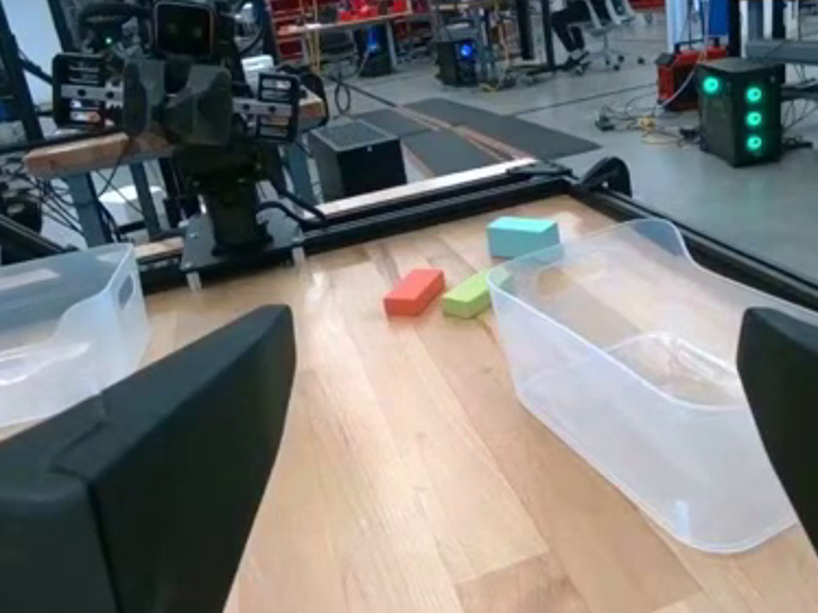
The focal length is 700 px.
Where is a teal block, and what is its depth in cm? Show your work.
Position in the image: (517, 233)
Endpoints: (488, 237), (558, 237)
Span in the image = 558 - 488 = 70 px
Physical span: about 6.6 cm
Depth = focal length * physical span / span in the image = 700 * 6.6 / 70 = 66.0 cm
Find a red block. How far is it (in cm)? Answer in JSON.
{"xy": [418, 287], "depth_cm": 57.9}
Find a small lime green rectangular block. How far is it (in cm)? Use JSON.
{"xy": [469, 298], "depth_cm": 54.8}
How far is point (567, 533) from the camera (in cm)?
32.3
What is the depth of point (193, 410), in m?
0.076
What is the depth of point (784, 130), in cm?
375.2
